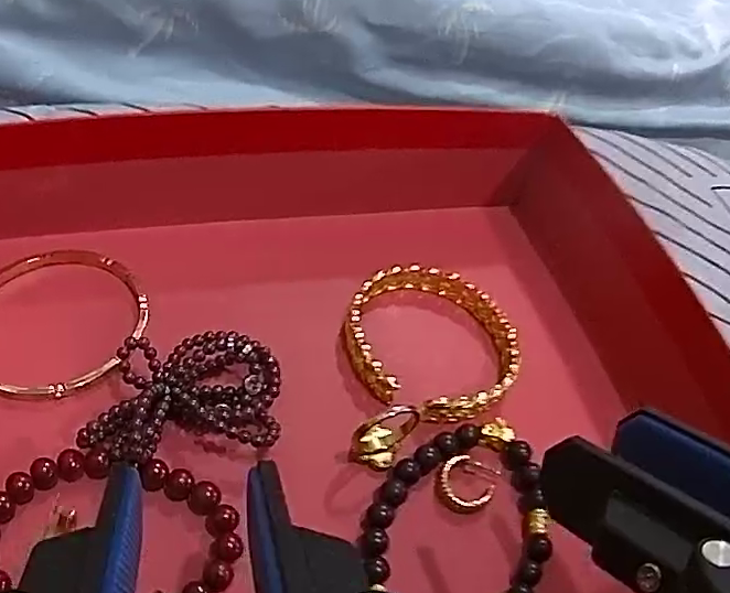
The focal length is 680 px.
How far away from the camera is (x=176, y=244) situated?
0.227m

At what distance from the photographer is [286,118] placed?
0.216 m

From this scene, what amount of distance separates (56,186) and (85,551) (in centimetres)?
15.3

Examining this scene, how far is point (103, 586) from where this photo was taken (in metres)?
0.076

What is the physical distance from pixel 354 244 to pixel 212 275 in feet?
0.179

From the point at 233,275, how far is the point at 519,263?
0.368 ft

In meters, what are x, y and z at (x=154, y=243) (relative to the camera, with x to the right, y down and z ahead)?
(-0.072, -0.019, 0.225)

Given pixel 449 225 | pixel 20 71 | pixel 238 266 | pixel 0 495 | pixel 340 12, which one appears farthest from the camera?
pixel 340 12

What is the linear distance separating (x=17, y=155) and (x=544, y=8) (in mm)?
335

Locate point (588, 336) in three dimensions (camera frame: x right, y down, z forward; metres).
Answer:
(0.085, 0.014, 0.246)

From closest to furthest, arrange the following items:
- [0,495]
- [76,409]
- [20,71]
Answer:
[0,495]
[76,409]
[20,71]

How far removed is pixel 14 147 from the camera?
0.187 m

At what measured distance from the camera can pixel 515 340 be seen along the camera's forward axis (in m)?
0.224

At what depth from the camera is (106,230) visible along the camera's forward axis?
0.223m

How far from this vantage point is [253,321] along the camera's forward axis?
0.703 feet

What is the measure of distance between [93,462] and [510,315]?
15.1 cm

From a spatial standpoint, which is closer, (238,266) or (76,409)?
(76,409)

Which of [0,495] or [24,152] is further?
[24,152]

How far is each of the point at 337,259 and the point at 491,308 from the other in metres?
0.057

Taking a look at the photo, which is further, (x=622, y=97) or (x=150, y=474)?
(x=622, y=97)

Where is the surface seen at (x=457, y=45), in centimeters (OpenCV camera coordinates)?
(6.1, -14.8, 38.8)

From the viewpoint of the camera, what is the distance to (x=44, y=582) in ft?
0.252

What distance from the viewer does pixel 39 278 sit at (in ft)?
0.668
